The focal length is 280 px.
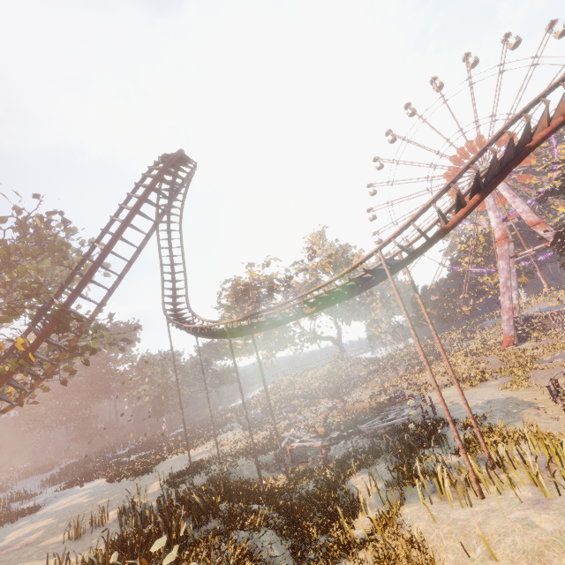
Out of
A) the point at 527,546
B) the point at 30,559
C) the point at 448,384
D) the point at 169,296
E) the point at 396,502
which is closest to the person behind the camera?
the point at 527,546

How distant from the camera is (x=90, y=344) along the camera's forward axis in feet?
60.3

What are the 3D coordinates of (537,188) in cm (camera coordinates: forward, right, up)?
(6619, 5967, 2203)

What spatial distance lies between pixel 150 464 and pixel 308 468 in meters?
18.1

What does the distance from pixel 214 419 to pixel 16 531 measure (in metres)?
34.2

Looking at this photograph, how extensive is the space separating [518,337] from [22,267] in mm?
57355

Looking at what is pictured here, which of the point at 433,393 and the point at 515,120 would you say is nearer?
the point at 515,120

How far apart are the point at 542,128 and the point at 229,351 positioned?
236 feet

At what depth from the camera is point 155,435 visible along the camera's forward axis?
54844 mm

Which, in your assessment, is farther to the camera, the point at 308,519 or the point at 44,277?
the point at 44,277

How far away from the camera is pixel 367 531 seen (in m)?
10.1

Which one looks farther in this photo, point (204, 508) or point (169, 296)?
point (169, 296)

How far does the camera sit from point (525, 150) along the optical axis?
11.1 meters

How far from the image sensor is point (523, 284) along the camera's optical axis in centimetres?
5594

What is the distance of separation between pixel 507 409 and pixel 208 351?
68561 millimetres

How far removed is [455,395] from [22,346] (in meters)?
29.9

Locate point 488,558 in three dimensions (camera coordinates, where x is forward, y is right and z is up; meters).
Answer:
(7.14, 5.21, -6.97)

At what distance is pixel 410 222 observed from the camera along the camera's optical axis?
11.3m

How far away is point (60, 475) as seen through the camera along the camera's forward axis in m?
41.0

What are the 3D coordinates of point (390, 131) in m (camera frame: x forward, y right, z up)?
(59.94, 22.94, 31.94)

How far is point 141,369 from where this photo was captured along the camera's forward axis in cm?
6253

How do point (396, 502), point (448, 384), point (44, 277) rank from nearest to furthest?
point (396, 502)
point (44, 277)
point (448, 384)

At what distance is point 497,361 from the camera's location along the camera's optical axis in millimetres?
34031
